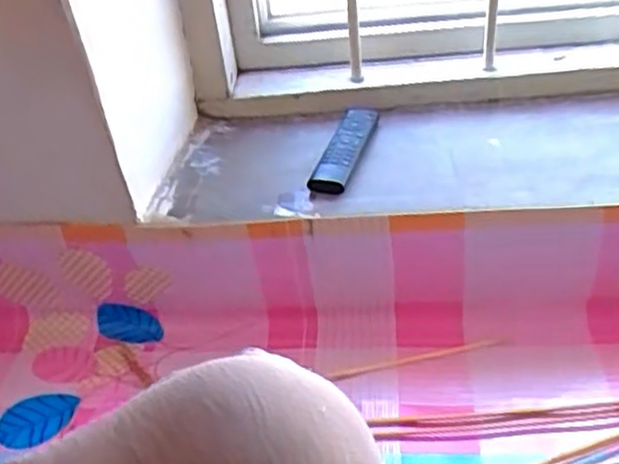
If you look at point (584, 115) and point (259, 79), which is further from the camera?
point (259, 79)

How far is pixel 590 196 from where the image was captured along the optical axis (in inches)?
29.30

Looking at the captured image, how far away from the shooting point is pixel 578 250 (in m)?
0.761

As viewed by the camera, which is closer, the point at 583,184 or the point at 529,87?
the point at 583,184

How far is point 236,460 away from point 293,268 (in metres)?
0.552

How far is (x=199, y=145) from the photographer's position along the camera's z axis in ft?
3.043

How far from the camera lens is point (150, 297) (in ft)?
2.844

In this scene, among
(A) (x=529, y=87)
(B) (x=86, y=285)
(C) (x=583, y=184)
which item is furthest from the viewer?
(A) (x=529, y=87)

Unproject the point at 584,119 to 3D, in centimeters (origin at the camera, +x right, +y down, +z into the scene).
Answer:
(32.6, -13.3, 85.4)

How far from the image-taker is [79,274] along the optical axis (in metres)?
0.837

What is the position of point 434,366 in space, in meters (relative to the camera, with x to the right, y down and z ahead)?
(0.141, 0.151, 0.808)

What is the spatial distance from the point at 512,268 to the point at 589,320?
127 mm

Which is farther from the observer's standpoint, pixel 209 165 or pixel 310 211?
pixel 209 165

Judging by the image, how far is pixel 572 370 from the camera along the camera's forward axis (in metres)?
0.792

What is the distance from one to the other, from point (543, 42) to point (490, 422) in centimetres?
50.1

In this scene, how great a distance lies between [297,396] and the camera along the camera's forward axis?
26.7 cm

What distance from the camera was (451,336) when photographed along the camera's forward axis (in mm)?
846

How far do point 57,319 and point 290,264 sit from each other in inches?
12.13

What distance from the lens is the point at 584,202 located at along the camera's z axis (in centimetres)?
74.4

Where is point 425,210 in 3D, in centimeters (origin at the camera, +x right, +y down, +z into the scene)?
(12.5, -2.4, 77.6)

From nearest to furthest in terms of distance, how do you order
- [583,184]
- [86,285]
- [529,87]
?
[583,184], [86,285], [529,87]

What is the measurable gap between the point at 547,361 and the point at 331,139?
0.358 metres

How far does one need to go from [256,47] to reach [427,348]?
49.8 centimetres
